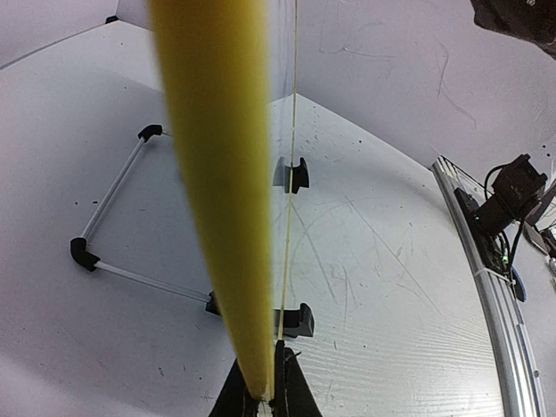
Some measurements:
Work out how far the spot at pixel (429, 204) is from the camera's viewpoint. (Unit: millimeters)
The spot at pixel (429, 204) is at a depth of 463 millimeters.
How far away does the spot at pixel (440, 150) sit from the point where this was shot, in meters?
The spot at pixel (440, 150) lies at roughly 0.580 meters from the camera.
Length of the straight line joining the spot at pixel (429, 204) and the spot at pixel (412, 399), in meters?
The vector from the spot at pixel (429, 204) to the spot at pixel (412, 399) has a length of 0.334 meters.
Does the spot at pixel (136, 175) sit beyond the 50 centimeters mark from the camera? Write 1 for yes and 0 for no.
0
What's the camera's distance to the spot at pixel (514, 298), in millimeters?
The depth of the spot at pixel (514, 298) is 387 millimeters.
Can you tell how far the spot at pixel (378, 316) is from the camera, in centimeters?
From the viewpoint of this photo, the spot at pixel (378, 316) is 25.7 centimeters away.
